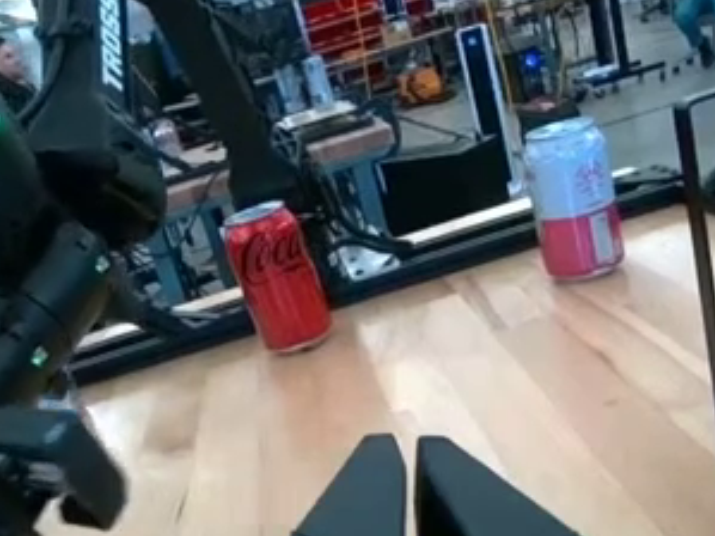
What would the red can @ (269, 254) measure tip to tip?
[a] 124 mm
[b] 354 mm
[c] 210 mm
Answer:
a
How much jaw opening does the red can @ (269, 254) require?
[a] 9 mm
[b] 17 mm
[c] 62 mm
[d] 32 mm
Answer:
c
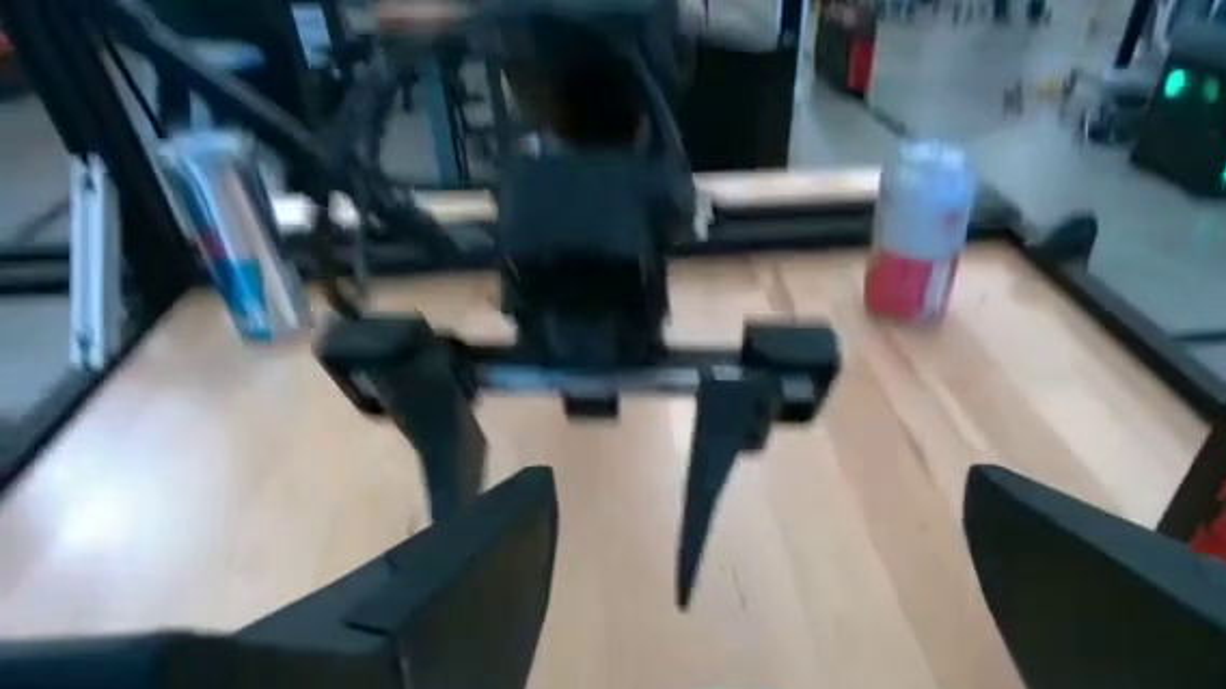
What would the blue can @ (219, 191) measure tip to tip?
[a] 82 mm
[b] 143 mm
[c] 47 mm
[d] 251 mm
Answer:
b
